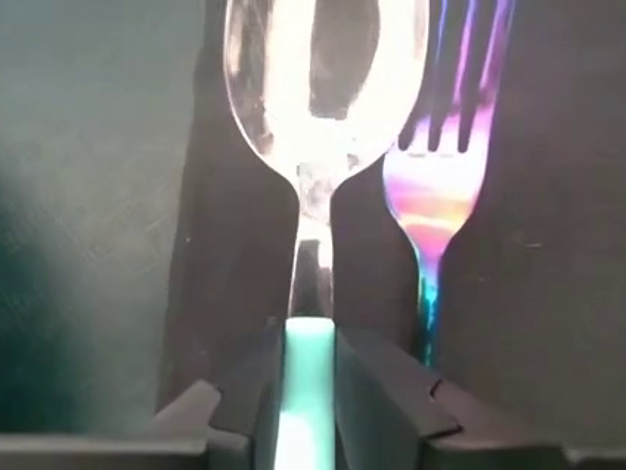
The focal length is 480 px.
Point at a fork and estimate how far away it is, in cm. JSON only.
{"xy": [433, 172], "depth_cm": 10.8}
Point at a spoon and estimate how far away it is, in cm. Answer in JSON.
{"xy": [325, 58], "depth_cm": 10.3}
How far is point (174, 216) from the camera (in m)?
0.119
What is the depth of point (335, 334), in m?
0.096
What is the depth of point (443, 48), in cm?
10.7
